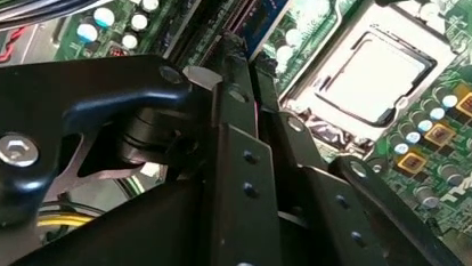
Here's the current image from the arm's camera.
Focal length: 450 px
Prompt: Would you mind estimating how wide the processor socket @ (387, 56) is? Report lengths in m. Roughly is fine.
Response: 0.06

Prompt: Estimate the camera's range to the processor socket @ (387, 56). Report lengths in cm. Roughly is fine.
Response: 18

